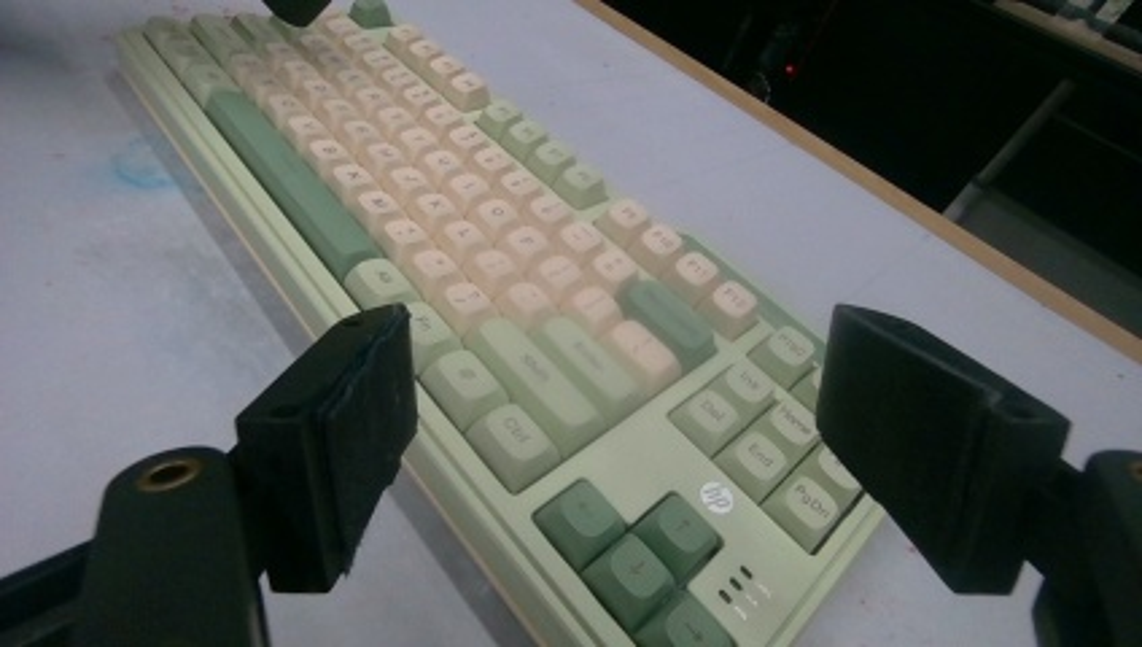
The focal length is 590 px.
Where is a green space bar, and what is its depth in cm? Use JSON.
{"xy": [327, 225], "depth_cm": 20.4}
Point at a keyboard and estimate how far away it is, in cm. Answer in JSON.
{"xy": [661, 516], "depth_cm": 15.8}
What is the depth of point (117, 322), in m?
0.187
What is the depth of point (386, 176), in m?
0.233
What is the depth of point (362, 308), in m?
0.191
